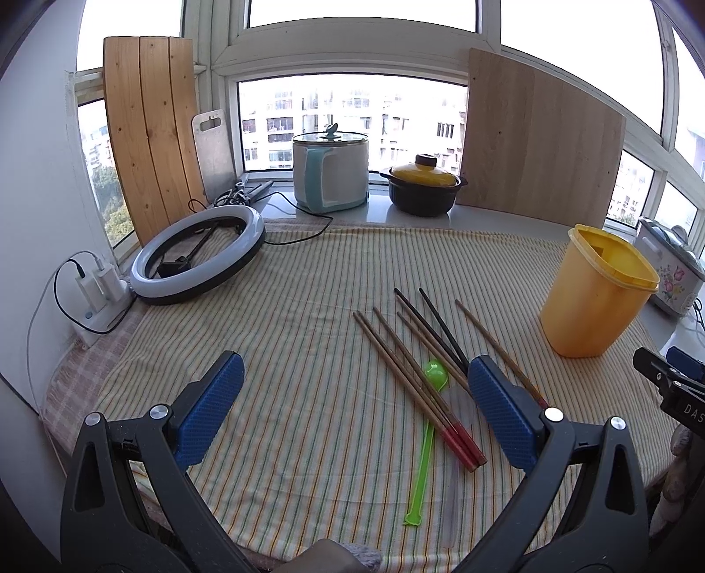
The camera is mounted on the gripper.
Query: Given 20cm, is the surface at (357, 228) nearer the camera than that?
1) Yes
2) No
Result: 2) No
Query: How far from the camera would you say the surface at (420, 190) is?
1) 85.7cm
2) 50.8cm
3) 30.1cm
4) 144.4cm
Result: 2) 50.8cm
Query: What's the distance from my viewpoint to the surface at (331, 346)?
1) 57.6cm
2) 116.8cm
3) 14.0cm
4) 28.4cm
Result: 4) 28.4cm
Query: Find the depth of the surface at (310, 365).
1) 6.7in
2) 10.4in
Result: 2) 10.4in
